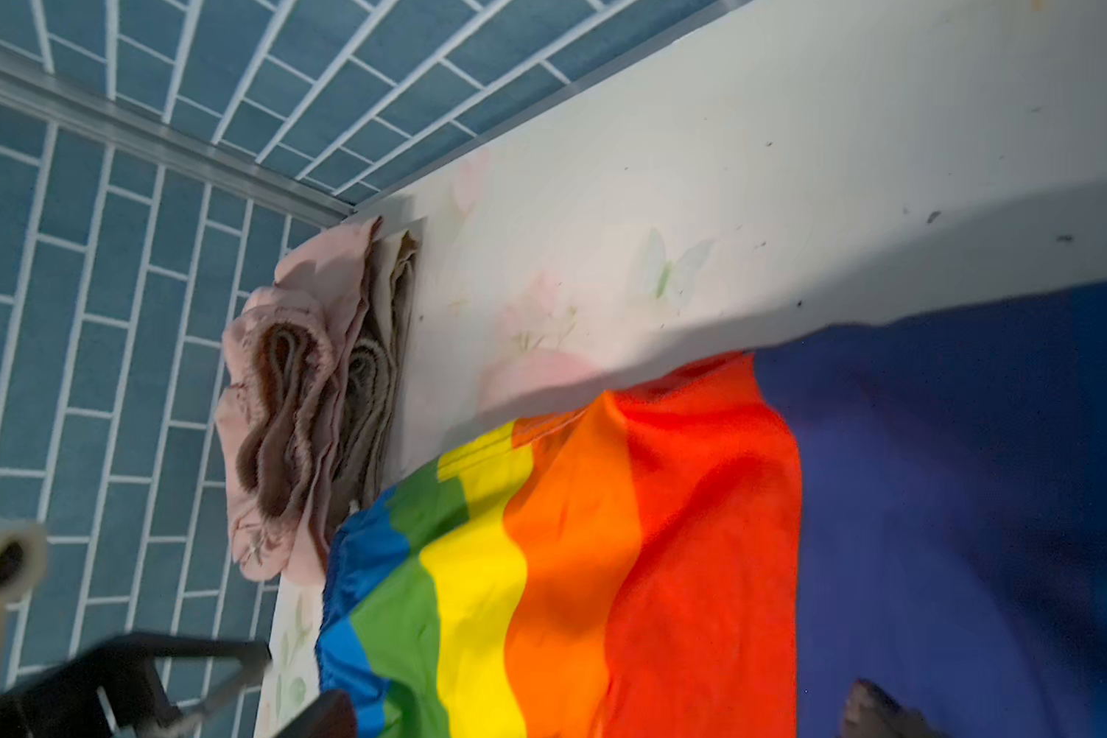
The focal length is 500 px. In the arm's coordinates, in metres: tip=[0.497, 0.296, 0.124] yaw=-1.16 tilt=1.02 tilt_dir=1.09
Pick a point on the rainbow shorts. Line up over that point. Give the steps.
Rainbow shorts: at (635, 576)
Where the gripper would land: (787, 651)
Gap right in the picture ≈ -0.049 m
Gap up in the picture ≈ 0.020 m
Picture right, in the arm's axes = (cos(yaw), sin(yaw)) = (cos(-1.16), sin(-1.16)) = (0.399, -0.917)
Picture up, in the arm's axes = (-sin(yaw), cos(yaw)) = (0.917, 0.399)
Move = gap right × picture right + gap up × picture up = -0.049 × (0.399, -0.917) + 0.020 × (0.917, 0.399) = (-0.001, 0.053) m
New position = tip + move = (0.497, 0.296) + (-0.001, 0.053) = (0.496, 0.349) m
Distance to move = √((-0.001)² + 0.053²) = 0.053 m
Already lined up (within 0.02 m)? 0.053 ≥ 0.02, so no
